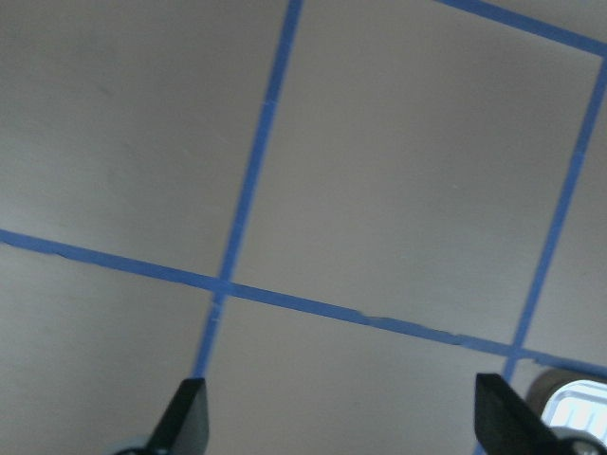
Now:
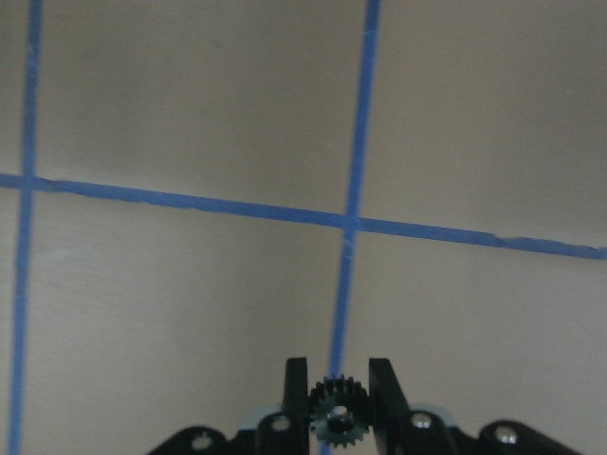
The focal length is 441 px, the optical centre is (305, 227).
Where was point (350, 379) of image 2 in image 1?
moved
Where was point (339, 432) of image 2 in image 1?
moved
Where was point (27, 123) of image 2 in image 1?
out of view
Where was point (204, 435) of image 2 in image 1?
on the gripper
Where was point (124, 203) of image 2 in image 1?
out of view
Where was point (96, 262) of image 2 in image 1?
out of view
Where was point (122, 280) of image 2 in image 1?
out of view
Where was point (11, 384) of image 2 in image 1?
out of view
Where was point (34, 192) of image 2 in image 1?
out of view
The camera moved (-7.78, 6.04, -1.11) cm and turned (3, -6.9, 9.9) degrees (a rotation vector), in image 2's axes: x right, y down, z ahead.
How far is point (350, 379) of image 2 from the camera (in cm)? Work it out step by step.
Match in image 1: it moved, so can't triangulate
Depth by eye ≈ 15.1 cm
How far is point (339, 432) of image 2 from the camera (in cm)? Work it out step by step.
Match in image 1: it moved, so can't triangulate
Depth by eye ≈ 14.7 cm
